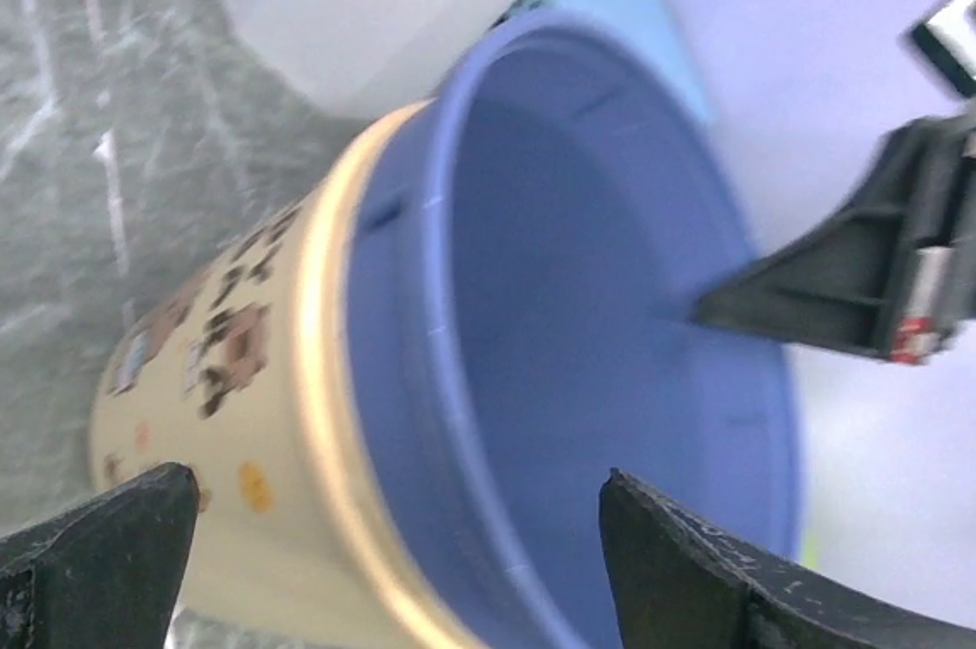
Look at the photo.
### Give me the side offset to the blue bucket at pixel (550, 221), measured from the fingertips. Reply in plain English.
About 6.7 centimeters to the right.

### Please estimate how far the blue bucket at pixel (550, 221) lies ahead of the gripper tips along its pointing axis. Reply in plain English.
I'd say 21.9 centimeters.

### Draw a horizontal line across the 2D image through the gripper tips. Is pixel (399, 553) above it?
No.

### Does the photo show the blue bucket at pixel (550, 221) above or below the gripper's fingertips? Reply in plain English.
The blue bucket at pixel (550, 221) appears above the gripper's fingertips in the photo.

